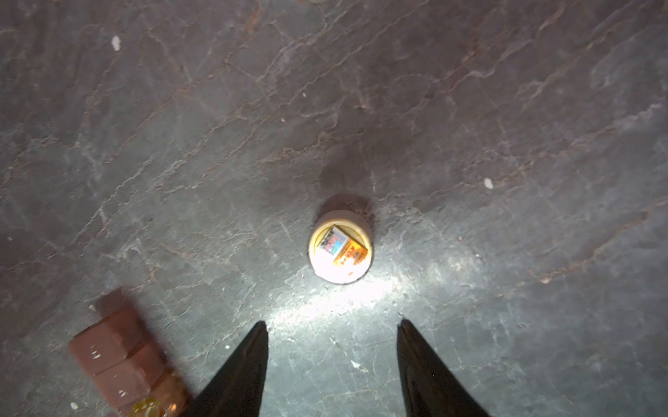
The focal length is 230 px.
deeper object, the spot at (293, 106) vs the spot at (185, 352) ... The spot at (185, 352)
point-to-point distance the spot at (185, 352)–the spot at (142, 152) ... 142 millimeters
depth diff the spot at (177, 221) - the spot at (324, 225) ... 26 millimeters
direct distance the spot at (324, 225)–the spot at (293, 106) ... 67 millimeters
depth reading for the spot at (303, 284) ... 158 millimeters
